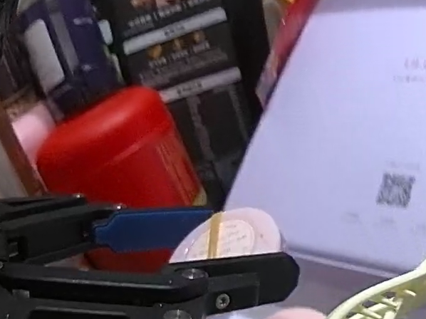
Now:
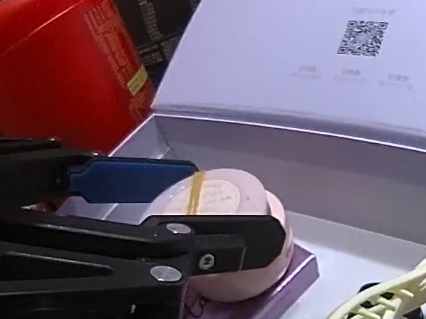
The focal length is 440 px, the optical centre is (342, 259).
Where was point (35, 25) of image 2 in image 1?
[115, 153]
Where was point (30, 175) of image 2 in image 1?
moved
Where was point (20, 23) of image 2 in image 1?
[101, 150]
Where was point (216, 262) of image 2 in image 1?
moved
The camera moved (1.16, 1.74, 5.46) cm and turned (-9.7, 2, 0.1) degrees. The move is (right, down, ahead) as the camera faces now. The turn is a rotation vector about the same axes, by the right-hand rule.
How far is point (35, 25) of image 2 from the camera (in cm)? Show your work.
Match in image 1: (115, 153)
Lens distortion: too large to triangulate
Estimated depth ≈ 15.7 cm
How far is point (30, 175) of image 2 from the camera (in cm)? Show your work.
Match in image 1: it moved, so can't triangulate
Estimated depth ≈ 12.7 cm
